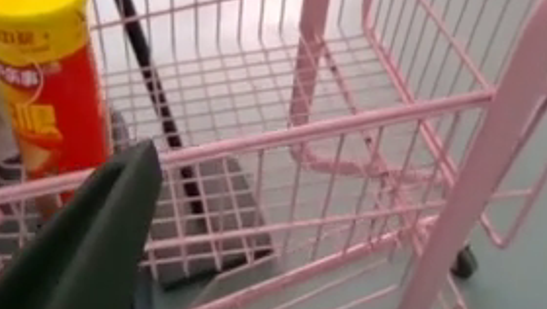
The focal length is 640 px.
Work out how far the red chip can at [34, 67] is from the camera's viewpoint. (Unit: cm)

That's 42.7cm.

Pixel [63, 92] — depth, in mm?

Roughly 447mm from the viewpoint.

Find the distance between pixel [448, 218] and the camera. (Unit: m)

Somewhere near 0.464m.

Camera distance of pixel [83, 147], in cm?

The camera is 48.4cm from pixel [83, 147].

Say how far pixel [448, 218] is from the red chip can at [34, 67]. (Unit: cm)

Around 29.9cm.

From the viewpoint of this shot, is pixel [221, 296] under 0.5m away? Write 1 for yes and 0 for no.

0

